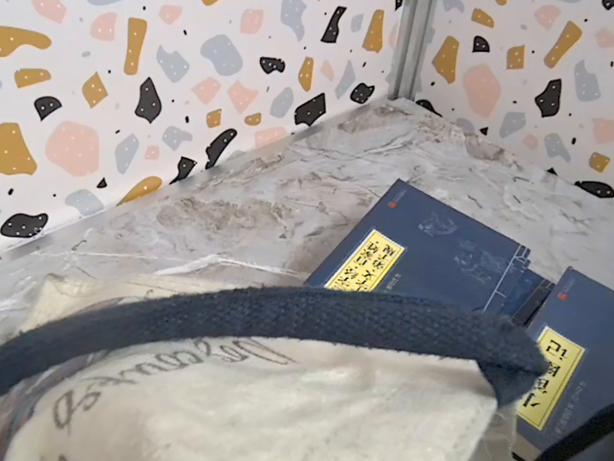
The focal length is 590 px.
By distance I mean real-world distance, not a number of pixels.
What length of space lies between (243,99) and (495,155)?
0.313m

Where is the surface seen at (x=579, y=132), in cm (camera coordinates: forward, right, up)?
(77.6, 32.3, 10.3)

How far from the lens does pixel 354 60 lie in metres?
0.839

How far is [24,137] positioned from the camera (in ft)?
1.790

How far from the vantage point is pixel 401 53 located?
902 mm

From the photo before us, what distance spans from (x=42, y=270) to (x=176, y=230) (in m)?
0.136

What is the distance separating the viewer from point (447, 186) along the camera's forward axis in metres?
0.703

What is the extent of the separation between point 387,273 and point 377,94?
0.491 meters

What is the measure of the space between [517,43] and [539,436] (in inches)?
21.83

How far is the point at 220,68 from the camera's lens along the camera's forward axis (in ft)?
2.239

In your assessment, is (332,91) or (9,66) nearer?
(9,66)

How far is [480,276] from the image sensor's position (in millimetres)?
490

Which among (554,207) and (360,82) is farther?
(360,82)

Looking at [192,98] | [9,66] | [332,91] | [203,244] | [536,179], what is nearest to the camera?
[9,66]

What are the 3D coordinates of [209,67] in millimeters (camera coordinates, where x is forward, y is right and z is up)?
(671, -110, 163)

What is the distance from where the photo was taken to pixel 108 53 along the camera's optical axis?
0.575 metres

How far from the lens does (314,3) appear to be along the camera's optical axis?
74.2 cm

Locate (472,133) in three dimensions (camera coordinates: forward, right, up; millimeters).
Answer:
(873, 223, 117)

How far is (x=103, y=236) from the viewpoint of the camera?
1.892ft

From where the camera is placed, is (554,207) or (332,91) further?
(332,91)

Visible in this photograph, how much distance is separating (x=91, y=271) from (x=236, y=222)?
0.514 ft

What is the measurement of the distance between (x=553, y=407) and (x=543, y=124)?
19.45 inches

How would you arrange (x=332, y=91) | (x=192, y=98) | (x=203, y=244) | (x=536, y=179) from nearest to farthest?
(x=203, y=244)
(x=192, y=98)
(x=536, y=179)
(x=332, y=91)
